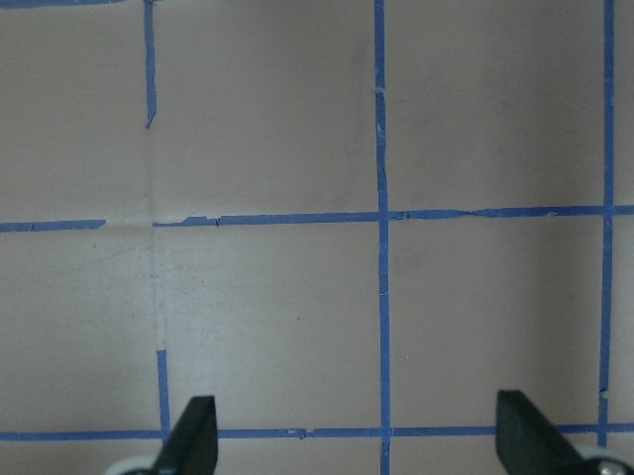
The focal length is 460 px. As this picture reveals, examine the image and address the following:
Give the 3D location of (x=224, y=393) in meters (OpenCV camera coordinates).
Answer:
(-0.106, 0.174, 0.518)

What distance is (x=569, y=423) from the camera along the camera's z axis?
0.508 meters

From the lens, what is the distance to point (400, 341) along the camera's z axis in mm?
505

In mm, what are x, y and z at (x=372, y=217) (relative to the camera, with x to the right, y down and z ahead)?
(59, -24, 494)

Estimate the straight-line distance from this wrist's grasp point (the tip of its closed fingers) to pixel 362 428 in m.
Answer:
0.390

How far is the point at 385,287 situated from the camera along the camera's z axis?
1.642ft

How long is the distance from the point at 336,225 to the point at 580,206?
25.8 cm

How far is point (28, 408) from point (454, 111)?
58.0cm

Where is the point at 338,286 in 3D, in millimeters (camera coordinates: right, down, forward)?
(22, 52, 502)

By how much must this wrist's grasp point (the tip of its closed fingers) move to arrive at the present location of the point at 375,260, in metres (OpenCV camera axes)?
(0.050, -0.034, 0.337)

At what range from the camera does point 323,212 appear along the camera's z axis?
0.495m

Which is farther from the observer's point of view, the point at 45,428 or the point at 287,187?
the point at 45,428

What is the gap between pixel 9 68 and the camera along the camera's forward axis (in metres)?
0.490

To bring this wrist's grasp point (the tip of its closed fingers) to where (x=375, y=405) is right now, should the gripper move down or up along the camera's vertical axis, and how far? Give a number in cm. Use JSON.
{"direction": "down", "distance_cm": 12.8}

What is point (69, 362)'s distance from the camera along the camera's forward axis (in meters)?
0.520

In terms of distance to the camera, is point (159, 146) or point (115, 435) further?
point (115, 435)

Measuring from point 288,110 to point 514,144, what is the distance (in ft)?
0.786

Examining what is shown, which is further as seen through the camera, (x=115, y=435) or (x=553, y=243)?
(x=115, y=435)

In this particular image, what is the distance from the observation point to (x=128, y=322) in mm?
514

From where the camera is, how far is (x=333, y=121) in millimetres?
485

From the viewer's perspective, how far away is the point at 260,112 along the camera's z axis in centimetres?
48.7

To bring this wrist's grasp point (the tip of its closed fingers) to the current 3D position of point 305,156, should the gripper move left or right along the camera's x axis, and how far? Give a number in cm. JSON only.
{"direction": "left", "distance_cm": 2.6}

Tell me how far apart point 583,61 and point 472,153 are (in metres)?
0.145

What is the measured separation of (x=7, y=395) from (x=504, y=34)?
26.62 inches

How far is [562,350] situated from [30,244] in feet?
1.958
